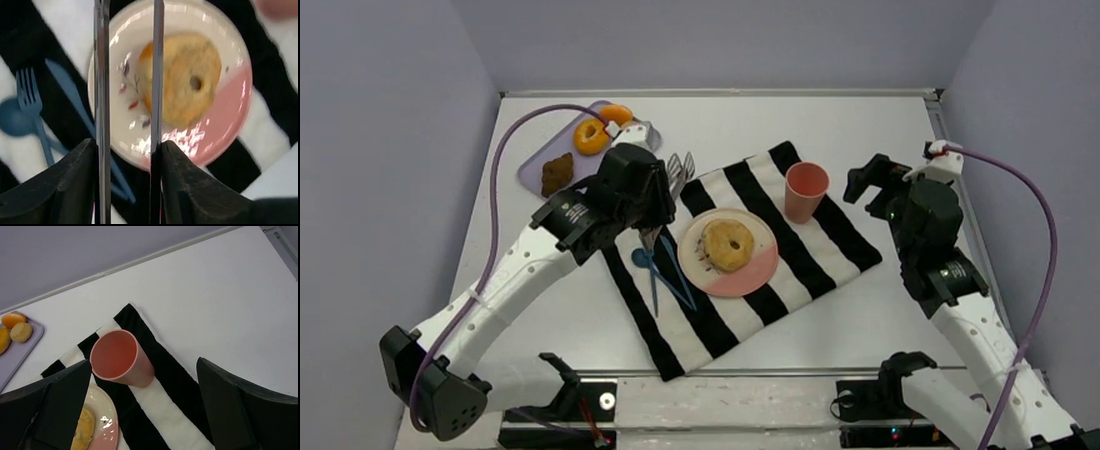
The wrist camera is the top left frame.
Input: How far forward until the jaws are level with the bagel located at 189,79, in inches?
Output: 6in
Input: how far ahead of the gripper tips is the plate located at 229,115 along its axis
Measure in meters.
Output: 0.17m
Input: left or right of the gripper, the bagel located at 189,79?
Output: right
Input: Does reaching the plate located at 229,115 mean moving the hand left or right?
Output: right
